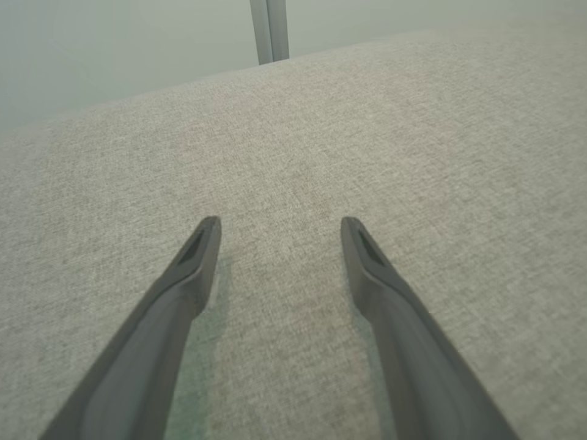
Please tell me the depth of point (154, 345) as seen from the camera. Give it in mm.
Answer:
62
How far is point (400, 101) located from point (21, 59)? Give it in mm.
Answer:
585
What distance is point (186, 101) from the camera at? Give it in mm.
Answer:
224
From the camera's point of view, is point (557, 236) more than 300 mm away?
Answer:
no
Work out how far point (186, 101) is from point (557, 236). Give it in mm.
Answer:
234
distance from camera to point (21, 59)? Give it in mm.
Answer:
424
